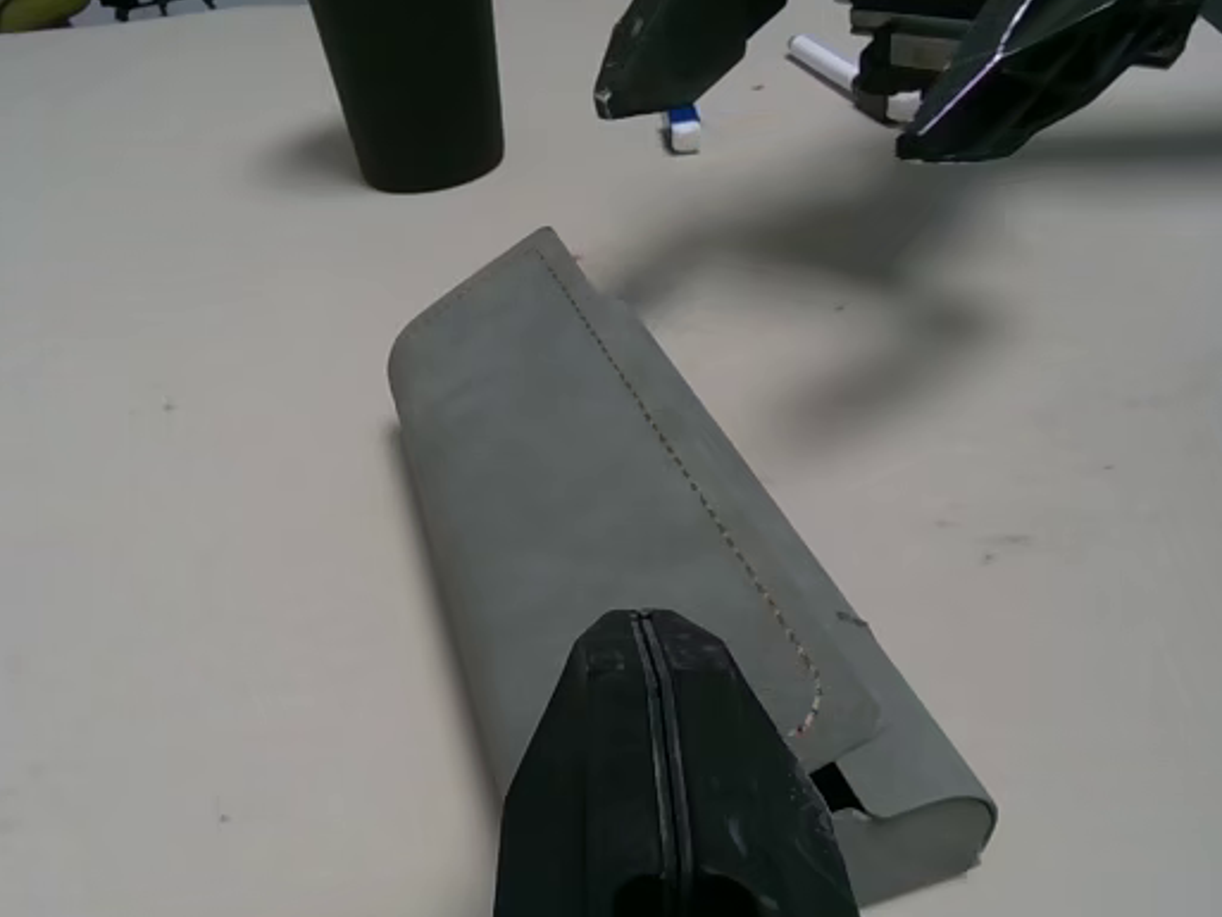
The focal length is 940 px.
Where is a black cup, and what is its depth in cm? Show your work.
Position in the image: (408, 22)
Opposite edges: (334, 76), (495, 64)
Size in pixels = √((495 − 334)² + (76 − 64)²) = 161 px
Real size ≈ 6.0 cm
Distance = focal length × real size / size in pixels = 940 × 6.0 / 161 = 35.0 cm
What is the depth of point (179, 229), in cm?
36.6
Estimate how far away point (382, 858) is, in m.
0.151
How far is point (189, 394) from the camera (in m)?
0.270
